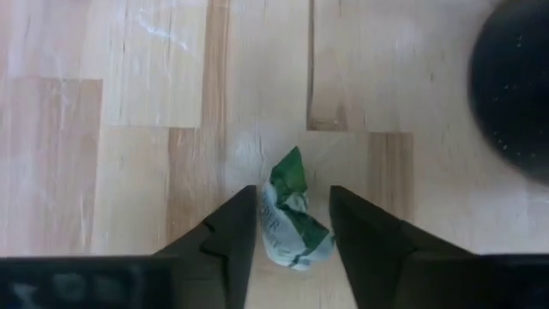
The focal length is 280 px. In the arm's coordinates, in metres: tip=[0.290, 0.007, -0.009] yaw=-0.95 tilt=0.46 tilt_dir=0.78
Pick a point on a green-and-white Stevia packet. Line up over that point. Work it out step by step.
Green-and-white Stevia packet: at (298, 239)
Where the gripper would land: (299, 200)
Offset right in the image ≈ 0.000 m
Offset up in the image ≈ -0.011 m
Image right, in the arm's axes = (cos(yaw), sin(yaw)) = (cos(-0.95), sin(-0.95)) = (0.582, -0.813)
Image up, in the arm's axes = (-sin(yaw), cos(yaw)) = (0.813, 0.582)
Move = offset right × image right + offset up × image up = 0.000 × (0.582, -0.813) + (-0.011) × (0.813, 0.582) = (-0.009, -0.006) m
New position = tip + move = (0.290, 0.007) + (-0.009, -0.006) = (0.281, 0.001) m
Length of the move = √((-0.009)² + (-0.006)²) = 0.011 m
Already lined up (within 0.02 m)? 0.011 < 0.02, so yes
